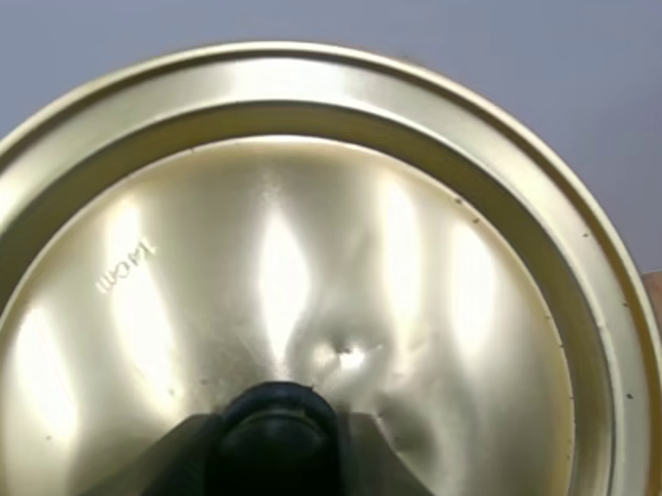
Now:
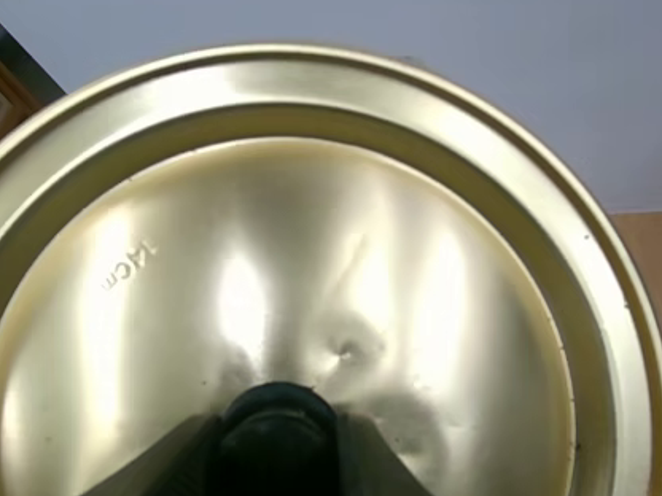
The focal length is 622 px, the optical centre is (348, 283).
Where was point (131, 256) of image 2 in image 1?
moved
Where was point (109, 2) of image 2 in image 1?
out of view
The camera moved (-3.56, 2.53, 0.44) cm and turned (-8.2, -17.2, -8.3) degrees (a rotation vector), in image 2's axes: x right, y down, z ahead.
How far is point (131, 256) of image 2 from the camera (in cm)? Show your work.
In image 1: it moved, so can't triangulate
Estimated depth ≈ 14.0 cm
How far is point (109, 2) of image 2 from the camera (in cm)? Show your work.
In image 1: out of view, so can't triangulate
Estimated depth ≈ 42.6 cm
